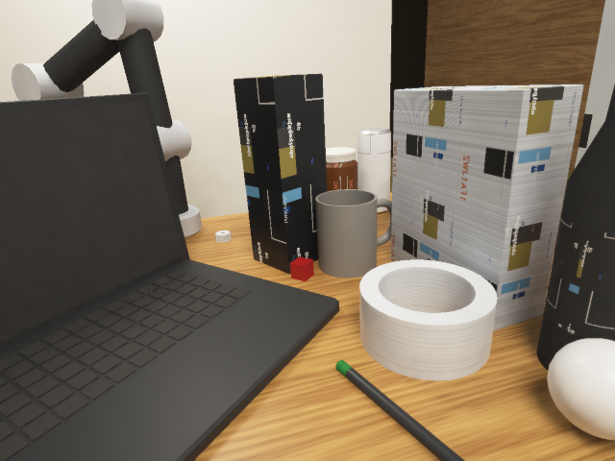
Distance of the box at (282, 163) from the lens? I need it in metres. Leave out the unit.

0.421

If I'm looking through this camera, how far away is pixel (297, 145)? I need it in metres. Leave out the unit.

0.430

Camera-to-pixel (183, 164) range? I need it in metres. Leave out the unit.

0.878

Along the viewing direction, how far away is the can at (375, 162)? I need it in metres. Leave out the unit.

0.616

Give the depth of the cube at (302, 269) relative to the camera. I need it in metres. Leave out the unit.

0.441

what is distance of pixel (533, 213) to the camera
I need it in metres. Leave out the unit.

0.313

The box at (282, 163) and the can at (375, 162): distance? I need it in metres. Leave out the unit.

0.238

